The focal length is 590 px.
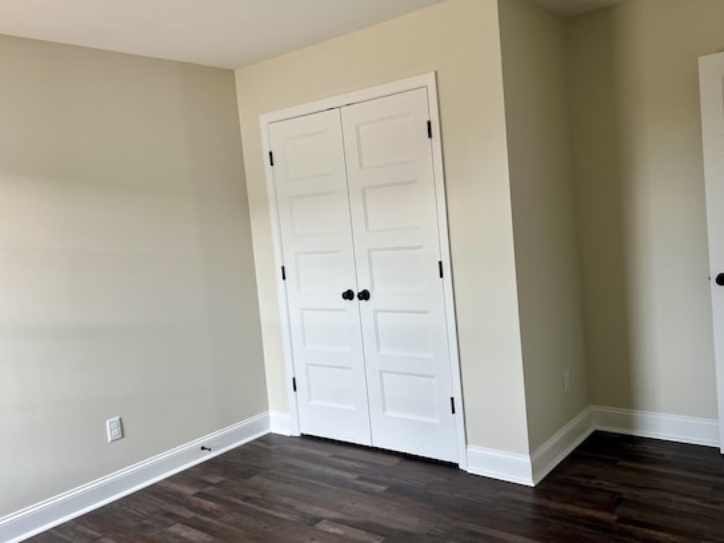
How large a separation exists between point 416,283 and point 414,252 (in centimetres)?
17

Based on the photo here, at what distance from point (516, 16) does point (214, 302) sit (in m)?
2.36

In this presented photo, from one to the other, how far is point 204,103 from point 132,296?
127cm

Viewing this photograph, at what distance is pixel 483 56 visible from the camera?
110 inches

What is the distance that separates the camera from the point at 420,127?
305 centimetres

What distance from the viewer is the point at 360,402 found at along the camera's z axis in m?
3.56

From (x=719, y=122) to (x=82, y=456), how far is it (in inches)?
142

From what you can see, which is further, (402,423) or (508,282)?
(402,423)

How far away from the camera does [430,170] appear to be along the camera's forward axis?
3044 mm

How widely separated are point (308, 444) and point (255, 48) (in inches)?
94.4

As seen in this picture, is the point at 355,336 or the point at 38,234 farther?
the point at 355,336

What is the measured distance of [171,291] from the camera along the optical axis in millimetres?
3469

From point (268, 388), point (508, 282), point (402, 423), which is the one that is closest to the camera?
point (508, 282)

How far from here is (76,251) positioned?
121 inches

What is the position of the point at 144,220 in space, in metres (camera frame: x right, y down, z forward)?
(-1.22, -0.28, 3.35)

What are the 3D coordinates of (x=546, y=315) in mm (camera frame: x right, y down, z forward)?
(961, 229, 3087)

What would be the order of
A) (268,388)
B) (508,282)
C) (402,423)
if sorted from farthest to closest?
(268,388) → (402,423) → (508,282)

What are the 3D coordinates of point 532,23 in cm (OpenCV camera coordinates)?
(88, -128, 302)

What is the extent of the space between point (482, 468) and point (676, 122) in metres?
2.08

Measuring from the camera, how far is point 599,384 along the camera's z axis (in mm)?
3499

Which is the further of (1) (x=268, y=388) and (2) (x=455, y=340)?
(1) (x=268, y=388)

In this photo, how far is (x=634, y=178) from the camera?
323 centimetres

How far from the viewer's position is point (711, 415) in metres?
3.14
